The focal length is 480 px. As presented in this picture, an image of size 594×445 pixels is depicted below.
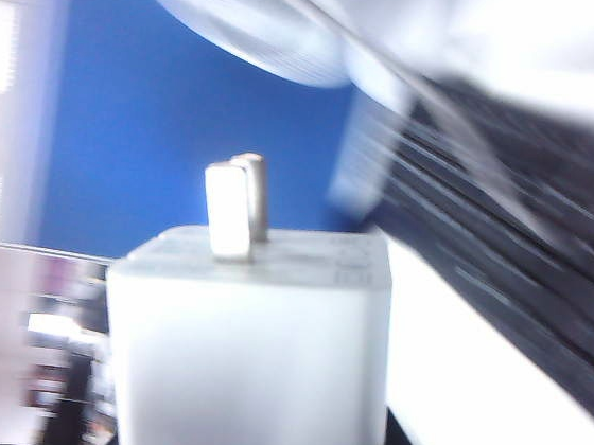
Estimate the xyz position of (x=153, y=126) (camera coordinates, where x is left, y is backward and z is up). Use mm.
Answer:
(170, -577, 114)

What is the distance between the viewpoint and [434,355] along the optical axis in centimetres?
44.9

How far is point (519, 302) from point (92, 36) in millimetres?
496

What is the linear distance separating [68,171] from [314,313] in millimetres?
583

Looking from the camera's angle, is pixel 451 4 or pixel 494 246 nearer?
pixel 494 246

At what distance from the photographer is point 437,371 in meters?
0.441

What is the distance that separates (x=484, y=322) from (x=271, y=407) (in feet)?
1.184

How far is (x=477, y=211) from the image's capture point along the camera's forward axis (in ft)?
1.295

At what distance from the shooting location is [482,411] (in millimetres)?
382

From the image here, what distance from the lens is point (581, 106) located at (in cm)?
33.6

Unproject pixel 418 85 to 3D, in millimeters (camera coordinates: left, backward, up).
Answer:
(-131, -520, 148)

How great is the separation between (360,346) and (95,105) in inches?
22.16

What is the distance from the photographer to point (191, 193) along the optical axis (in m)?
0.615

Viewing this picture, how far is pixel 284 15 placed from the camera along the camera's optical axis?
481mm

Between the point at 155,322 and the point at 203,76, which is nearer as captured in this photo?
the point at 155,322

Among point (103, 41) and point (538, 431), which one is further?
point (103, 41)

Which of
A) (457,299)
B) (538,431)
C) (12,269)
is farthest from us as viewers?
(12,269)

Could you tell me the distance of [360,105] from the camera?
0.609m

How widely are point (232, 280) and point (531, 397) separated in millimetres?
340

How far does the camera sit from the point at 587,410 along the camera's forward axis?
0.297 m

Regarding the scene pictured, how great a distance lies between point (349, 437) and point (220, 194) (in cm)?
4.4

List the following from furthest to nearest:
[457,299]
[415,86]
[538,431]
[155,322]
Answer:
1. [415,86]
2. [457,299]
3. [538,431]
4. [155,322]

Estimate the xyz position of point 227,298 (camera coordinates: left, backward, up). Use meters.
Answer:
(0.010, -0.072, -0.011)
